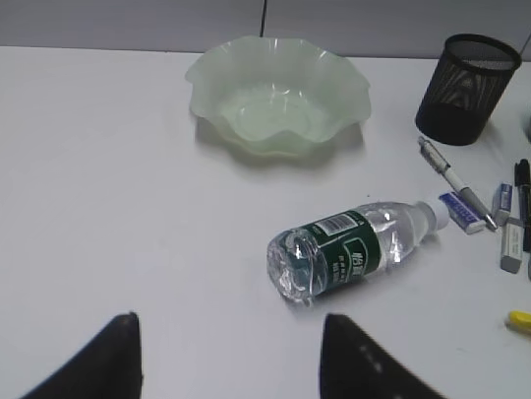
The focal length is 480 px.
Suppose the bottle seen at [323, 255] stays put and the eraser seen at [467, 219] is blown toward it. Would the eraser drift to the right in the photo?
no

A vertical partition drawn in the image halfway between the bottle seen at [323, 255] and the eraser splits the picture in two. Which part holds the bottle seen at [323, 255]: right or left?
left

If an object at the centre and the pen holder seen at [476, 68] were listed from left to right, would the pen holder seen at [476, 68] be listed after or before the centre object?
after

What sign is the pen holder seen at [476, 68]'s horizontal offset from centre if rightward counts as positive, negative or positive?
positive

